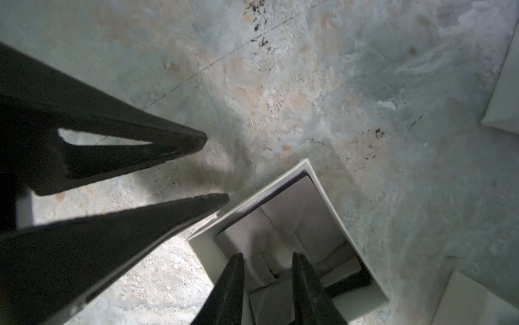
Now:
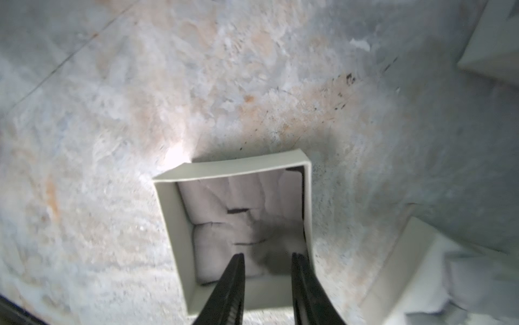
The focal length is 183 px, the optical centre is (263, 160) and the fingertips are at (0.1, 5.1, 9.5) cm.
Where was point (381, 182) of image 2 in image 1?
[417, 232]
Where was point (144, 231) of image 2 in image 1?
[178, 269]
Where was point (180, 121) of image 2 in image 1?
[223, 165]
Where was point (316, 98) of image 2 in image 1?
[348, 149]
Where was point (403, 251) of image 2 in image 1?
[450, 312]
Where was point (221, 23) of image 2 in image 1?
[266, 87]
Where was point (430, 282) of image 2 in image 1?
out of view
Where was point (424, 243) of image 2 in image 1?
[475, 304]
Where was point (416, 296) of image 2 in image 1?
out of view
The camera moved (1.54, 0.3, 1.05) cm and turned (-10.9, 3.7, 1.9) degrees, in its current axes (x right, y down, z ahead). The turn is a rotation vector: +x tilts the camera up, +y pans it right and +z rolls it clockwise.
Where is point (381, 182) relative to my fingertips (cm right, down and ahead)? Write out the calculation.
Same point in image 1: (417, 232)
Lens distortion: small, but non-square pixels can throw off triangulation
Depth by eye ≈ 11.5 cm
Right of the camera = (x − centre x) × depth ÷ focal length = (381 − 263) × 11.5 ÷ 183 = 7.4 cm
Down from the camera = (y − centre y) × depth ÷ focal length = (182 − 160) × 11.5 ÷ 183 = 1.4 cm
From the fingertips = (right, down, depth) − fingertips = (7.4, 1.4, 11.5) − (0.1, 5.1, 9.5) = (7.3, -3.7, 2.0) cm
If I closed now, would that point be between the fingertips? no
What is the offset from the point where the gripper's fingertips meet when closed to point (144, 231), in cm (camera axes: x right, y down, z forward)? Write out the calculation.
Same point in image 1: (178, 269)
Lens distortion: small
With the camera's turn undone = (178, 269) rotated by (10.9, -3.7, -1.9) degrees = (175, 231)
Parallax in x = 175 − 144 = 31 px
Pixels from centre = 175 − 263 = -88 px
Depth = (focal length × move right − pixels from centre × move ahead) ÷ parallax = (183 × 1.54 − (-88) × 1.05) ÷ 31 = (281.82 − (-92.4)) ÷ 31 = 374.22 ÷ 31 = 12.1 cm
Right of the camera ≈ -8.0 cm
Down from the camera ≈ 4.4 cm
From the fingertips = (right, down, depth) − fingertips = (-8.0, 4.4, 12.1) − (0.1, 5.1, 9.5) = (-8.1, -0.7, 2.6) cm
If I closed now, would that point be between the fingertips? no
